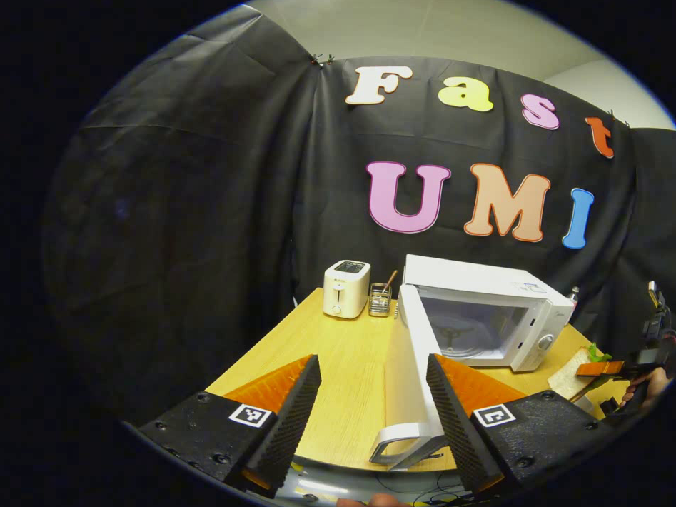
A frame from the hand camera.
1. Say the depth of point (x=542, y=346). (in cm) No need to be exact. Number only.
32
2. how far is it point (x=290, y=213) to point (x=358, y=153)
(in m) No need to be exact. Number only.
0.39
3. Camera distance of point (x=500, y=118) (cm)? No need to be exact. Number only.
58
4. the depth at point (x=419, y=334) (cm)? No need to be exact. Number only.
24
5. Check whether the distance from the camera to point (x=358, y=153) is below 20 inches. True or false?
False
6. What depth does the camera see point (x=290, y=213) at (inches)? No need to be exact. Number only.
37
